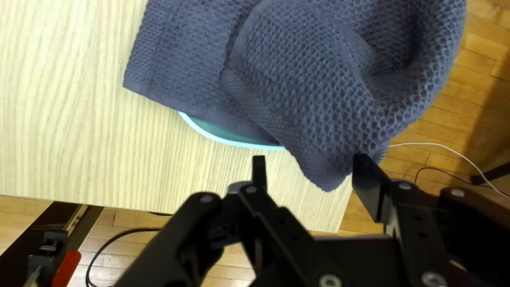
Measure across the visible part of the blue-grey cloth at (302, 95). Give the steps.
True size ≈ 19.9 cm
Edge pixels: (144, 95), (434, 95)
Size in pixels = 434 - 144 = 290 px
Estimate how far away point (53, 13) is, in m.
0.224
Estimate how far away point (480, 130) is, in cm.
120.7
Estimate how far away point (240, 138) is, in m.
0.254
